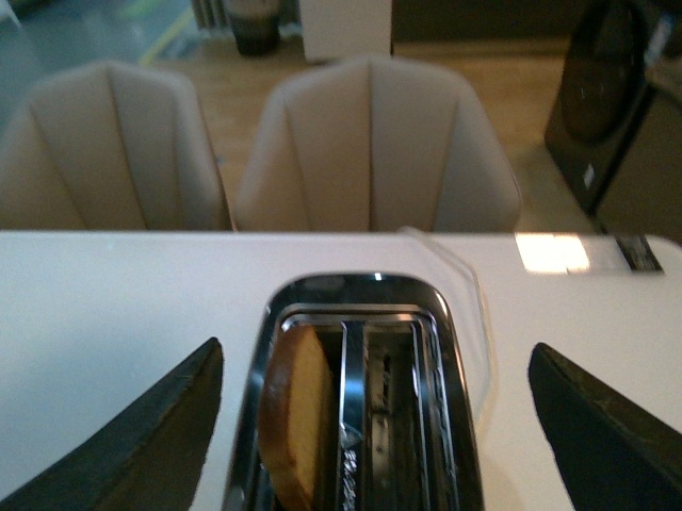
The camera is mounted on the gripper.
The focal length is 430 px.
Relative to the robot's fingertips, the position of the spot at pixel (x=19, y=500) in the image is lower.
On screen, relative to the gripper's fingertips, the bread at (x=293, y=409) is lower.
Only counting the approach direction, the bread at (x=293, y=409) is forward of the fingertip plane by 0.097 m.
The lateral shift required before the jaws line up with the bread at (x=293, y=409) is 0.036 m to the left.
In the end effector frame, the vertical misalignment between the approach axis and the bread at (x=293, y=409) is 0.132 m down.
